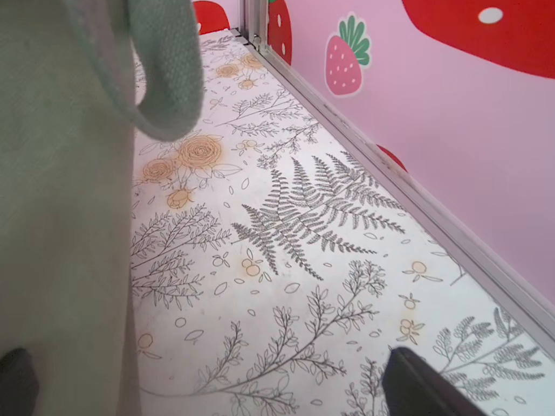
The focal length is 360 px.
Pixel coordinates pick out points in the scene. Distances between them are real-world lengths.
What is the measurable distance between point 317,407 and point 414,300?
8.7 centimetres

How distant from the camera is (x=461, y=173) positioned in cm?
32.4

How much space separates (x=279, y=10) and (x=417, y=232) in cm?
34.5

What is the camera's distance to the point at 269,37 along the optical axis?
527mm

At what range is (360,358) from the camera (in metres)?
0.222

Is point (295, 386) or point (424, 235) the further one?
point (424, 235)

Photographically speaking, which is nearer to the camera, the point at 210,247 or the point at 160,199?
the point at 210,247

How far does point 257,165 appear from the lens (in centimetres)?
31.4

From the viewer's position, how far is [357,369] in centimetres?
21.8

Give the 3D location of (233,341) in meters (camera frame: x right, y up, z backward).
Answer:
(-0.028, -0.071, -0.218)

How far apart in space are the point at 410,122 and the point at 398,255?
13.7 cm

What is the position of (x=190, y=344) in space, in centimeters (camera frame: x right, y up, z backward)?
(-5.2, -7.3, -21.4)

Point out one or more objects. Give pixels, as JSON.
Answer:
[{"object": "bag handle", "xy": [163, 17]}]

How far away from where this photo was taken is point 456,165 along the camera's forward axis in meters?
0.326

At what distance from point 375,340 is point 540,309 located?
13.0cm

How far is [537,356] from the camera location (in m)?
0.233

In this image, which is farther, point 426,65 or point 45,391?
point 426,65

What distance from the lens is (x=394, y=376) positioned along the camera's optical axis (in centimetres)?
10.5
